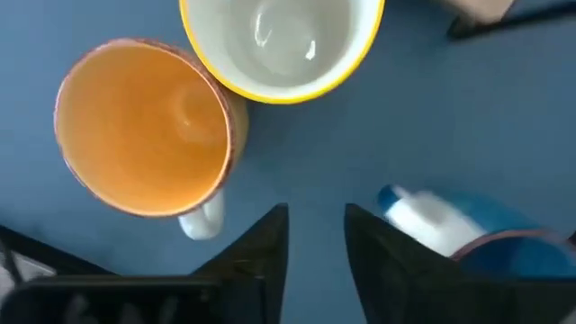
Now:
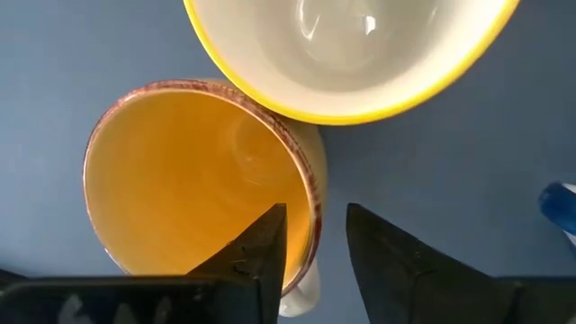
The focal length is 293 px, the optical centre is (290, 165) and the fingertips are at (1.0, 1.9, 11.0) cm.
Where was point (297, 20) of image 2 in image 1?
[253, 28]
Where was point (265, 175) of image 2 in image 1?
[198, 135]
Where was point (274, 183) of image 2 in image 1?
[204, 142]
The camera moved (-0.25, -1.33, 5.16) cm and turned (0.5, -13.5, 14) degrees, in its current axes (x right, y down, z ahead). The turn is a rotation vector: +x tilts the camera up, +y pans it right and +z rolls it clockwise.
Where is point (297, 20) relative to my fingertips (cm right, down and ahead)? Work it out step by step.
Same point in image 1: (253, 28)
Lens distortion: small
With the camera's turn undone = (253, 28) rotated by (-0.5, 13.5, -14) degrees = (290, 38)
Shift in y = 38 - 20 = 18 px
Pixels from centre = 38 - 165 = -127 px
Depth = (focal length * move down - pixels from centre * move ahead) / shift = (293 * (-1.33) - (-127) * 5.16) / 18 = (-389.69 - (-655.32)) / 18 = 265.63 / 18 = 14.8 cm
Right of the camera = (x - centre x) * depth / focal length = (297 - 290) * 14.8 / 293 = 0.4 cm
Down from the camera = (y - centre y) * depth / focal length = (20 - 165) * 14.8 / 293 = -7.3 cm
From the fingertips = (right, down, depth) - fingertips = (0.4, -7.3, 14.8) - (1.0, 1.9, 11.0) = (-0.6, -9.2, 3.8) cm
Between the fingers? no
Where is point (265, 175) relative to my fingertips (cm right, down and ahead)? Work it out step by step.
Same point in image 1: (198, 135)
Lens distortion: small
With the camera's turn undone = (198, 135) rotated by (-0.5, 13.5, -14) degrees = (265, 153)
Shift in y = 153 - 175 = -22 px
Pixels from centre = 153 - 165 = -12 px
Depth = (focal length * move down - pixels from centre * move ahead) / shift = (293 * (-1.33) - (-12) * 5.16) / (-22) = (-389.69 - (-61.92)) / (-22) = -327.77 / (-22) = 14.9 cm
Right of the camera = (x - centre x) * depth / focal length = (265 - 290) * 14.9 / 293 = -1.3 cm
Down from the camera = (y - centre y) * depth / focal length = (175 - 165) * 14.9 / 293 = 0.5 cm
From the fingertips = (right, down, depth) - fingertips = (-1.3, 0.5, 14.9) - (1.0, 1.9, 11.0) = (-2.3, -1.4, 3.9) cm
Between the fingers? no
